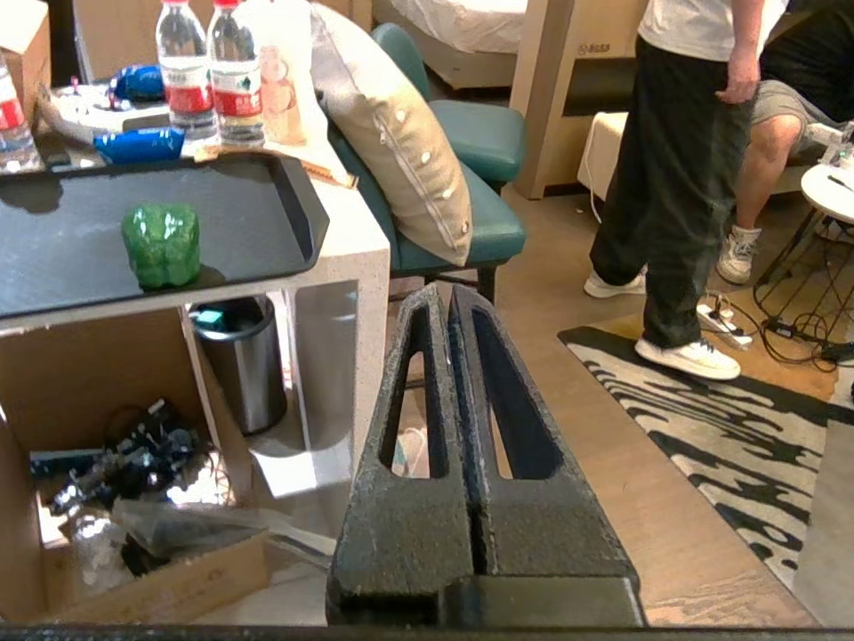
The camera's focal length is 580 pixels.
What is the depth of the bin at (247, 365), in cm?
132.7
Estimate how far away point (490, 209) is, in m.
1.237
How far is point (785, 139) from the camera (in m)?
1.929
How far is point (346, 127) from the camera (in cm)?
92.2
